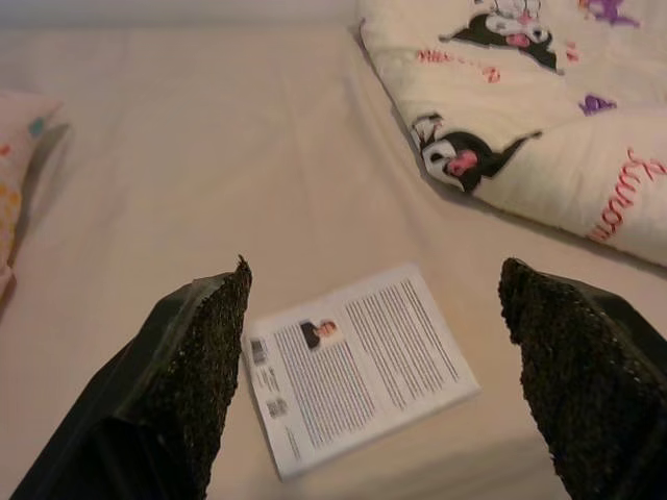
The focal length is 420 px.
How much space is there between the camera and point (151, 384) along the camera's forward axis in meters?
0.061

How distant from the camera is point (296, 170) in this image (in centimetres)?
60.8

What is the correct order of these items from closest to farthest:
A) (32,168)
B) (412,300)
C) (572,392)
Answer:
(572,392), (412,300), (32,168)

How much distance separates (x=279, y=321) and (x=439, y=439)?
0.189m

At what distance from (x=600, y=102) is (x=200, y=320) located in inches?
29.42

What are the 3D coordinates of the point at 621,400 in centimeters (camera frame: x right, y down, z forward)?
(4.4, 2.3, 6.5)

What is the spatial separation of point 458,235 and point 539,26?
1.749 feet

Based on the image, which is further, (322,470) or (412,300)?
(412,300)

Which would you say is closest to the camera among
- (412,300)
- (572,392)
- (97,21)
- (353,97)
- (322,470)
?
(572,392)

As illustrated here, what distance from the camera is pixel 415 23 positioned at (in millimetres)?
783

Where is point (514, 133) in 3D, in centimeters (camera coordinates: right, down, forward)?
(24.5, -15.3, 57.2)

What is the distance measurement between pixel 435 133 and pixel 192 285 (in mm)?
553

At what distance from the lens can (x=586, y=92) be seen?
0.662m

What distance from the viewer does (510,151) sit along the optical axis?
1.640 feet

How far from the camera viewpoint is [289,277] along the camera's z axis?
1.610 feet

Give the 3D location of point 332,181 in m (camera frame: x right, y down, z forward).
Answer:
(0.003, -0.091, 0.592)

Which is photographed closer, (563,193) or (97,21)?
(563,193)

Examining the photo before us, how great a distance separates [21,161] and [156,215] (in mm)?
155

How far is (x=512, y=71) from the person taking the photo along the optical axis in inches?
27.22

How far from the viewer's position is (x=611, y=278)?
486 mm

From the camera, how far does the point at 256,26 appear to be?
881mm

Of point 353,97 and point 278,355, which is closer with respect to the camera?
point 278,355

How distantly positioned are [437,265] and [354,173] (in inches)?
7.24
